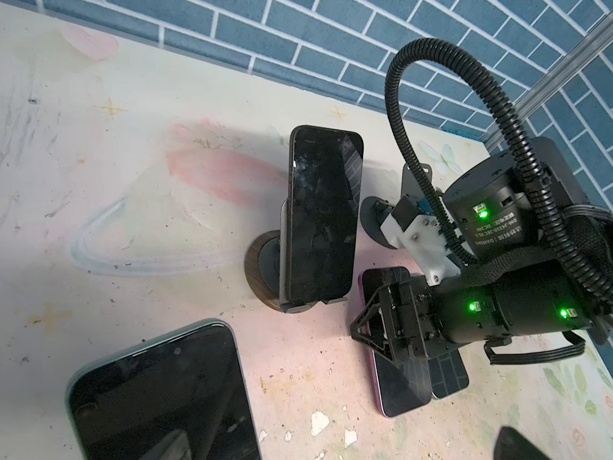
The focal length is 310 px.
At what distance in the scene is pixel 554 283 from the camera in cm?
16.7

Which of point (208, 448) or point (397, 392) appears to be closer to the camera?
point (208, 448)

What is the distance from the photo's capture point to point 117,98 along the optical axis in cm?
38.5

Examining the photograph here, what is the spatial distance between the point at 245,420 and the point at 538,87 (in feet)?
2.94

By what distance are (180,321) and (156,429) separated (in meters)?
0.14

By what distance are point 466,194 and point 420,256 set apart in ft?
0.40

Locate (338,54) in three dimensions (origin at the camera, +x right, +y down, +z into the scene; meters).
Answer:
(0.058, -0.274, 0.551)

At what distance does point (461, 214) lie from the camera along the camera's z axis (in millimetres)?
178

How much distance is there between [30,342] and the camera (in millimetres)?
240

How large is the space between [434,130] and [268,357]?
0.60 meters

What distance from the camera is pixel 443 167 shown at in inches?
24.82

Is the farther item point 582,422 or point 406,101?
point 406,101

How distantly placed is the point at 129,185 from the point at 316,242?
0.646 ft

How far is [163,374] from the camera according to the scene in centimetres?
14.8

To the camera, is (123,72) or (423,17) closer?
(123,72)

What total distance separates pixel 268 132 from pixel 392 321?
31.3 centimetres

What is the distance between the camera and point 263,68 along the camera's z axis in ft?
1.79

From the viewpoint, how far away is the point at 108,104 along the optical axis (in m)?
0.38

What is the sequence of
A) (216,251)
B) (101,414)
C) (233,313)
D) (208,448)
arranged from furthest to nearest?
(216,251) → (233,313) → (208,448) → (101,414)

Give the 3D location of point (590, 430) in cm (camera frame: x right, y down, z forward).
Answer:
(45.9, 29.9, 42.5)

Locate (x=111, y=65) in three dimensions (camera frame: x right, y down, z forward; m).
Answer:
(-0.221, -0.174, 0.406)

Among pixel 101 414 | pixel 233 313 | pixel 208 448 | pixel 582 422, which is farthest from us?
pixel 582 422

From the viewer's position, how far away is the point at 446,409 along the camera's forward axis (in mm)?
342
